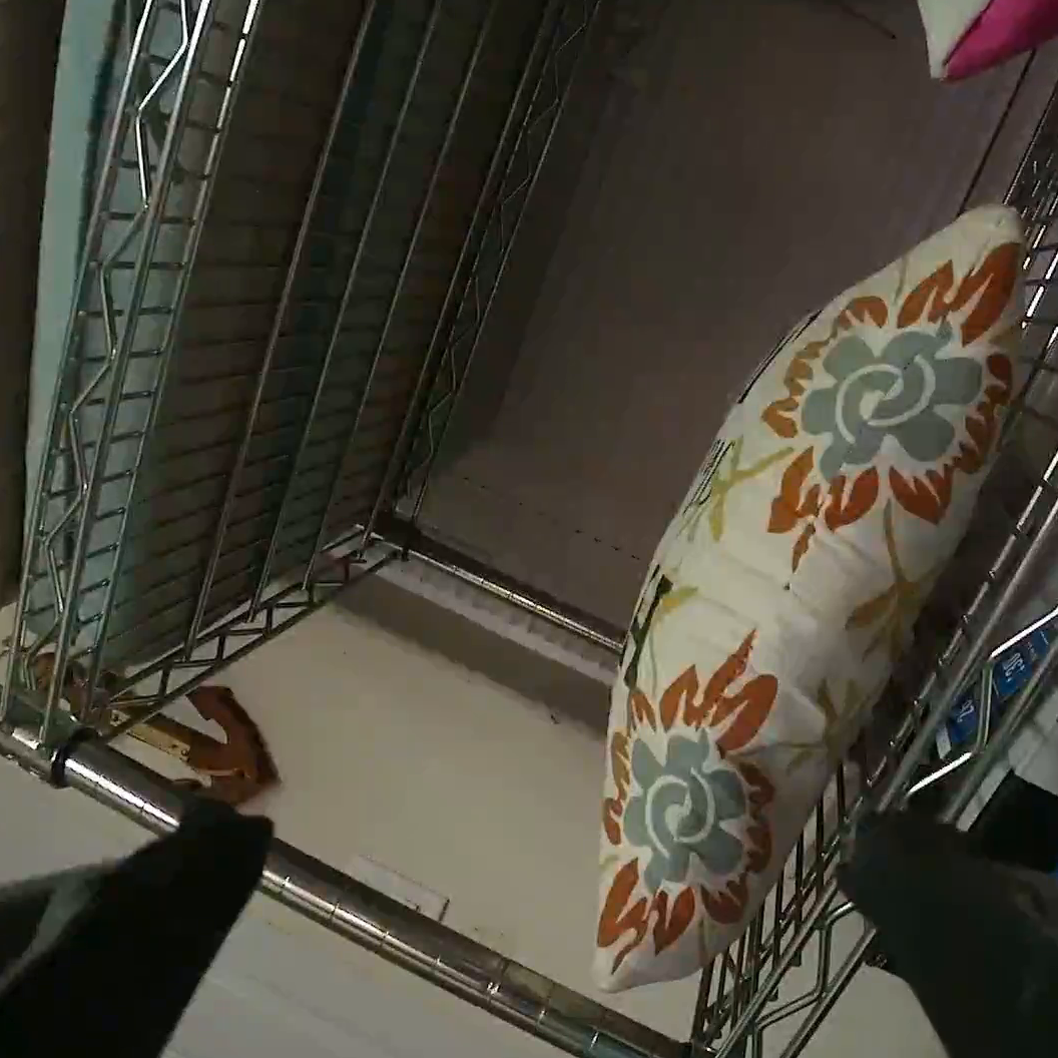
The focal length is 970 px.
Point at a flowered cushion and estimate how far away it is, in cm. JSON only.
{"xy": [803, 553], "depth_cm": 35.9}
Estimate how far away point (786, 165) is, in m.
0.82
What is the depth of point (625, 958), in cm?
36.9
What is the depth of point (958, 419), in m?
0.34
